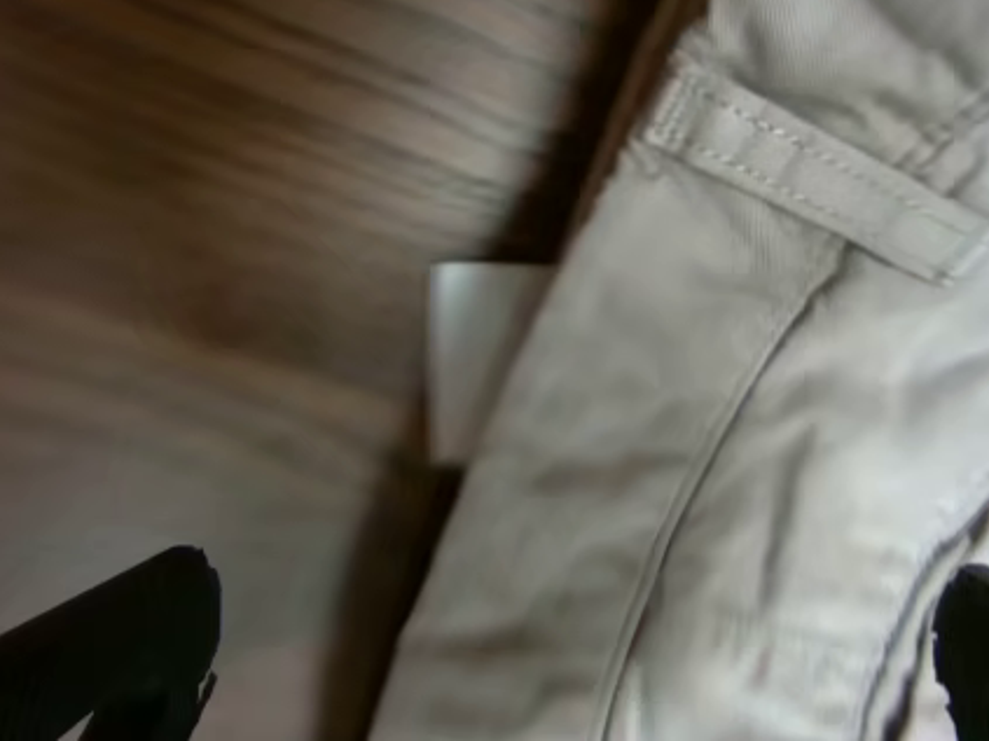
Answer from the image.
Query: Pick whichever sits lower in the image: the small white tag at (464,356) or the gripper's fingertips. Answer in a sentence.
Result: The gripper's fingertips are lower in the image.
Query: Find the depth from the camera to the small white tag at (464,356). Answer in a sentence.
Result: The small white tag at (464,356) sits about 0.133 m away.
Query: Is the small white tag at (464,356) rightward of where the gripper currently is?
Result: No.
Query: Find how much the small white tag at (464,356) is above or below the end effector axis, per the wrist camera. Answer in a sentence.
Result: You need 0.008 m up.
